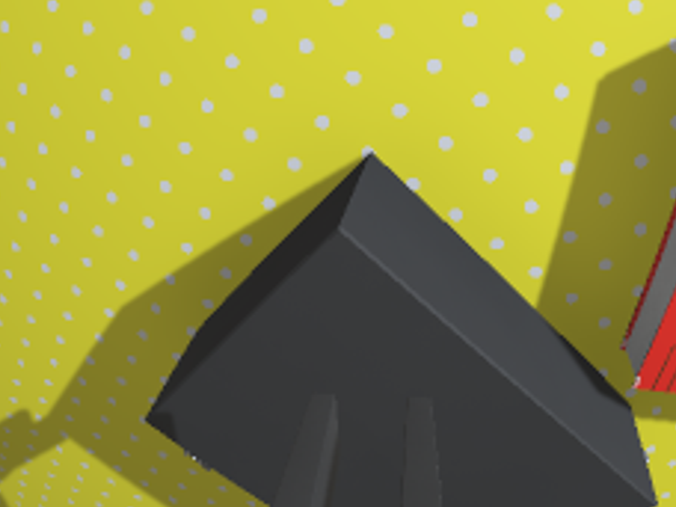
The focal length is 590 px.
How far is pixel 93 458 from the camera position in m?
0.315

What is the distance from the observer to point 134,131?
20.8 centimetres

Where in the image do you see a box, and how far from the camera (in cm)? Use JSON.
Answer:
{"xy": [389, 342], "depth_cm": 16.0}

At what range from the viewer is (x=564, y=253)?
0.654 feet

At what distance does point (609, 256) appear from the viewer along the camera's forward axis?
0.644ft
